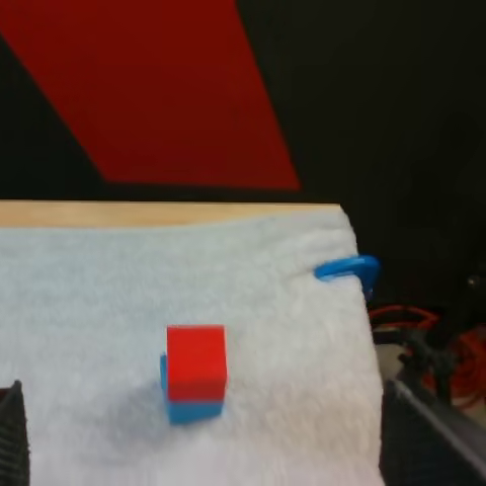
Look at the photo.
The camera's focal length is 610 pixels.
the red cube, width approximately 3.7 centimetres
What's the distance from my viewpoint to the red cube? approximately 39.3 centimetres
